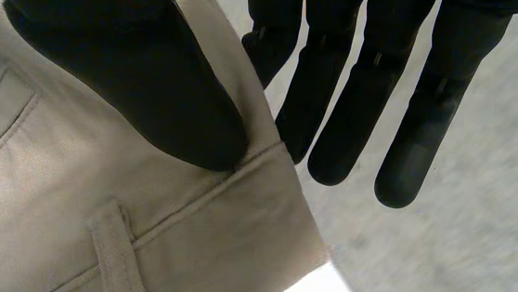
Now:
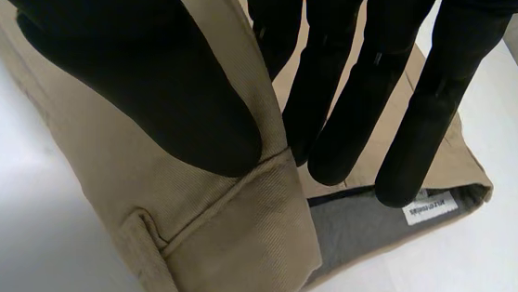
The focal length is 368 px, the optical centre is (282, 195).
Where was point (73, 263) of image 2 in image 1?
out of view
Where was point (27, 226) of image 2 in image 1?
out of view
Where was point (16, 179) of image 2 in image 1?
out of view
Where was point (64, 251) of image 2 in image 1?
out of view
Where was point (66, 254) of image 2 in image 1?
out of view
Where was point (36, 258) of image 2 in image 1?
out of view
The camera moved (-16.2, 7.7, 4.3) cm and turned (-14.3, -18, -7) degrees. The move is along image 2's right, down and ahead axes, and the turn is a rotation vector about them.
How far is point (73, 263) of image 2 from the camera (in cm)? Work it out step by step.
Same point in image 1: out of view, so can't triangulate
Depth ~ 14.7 cm
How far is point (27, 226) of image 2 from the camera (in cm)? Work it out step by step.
Same point in image 1: out of view, so can't triangulate
Depth ~ 14.3 cm
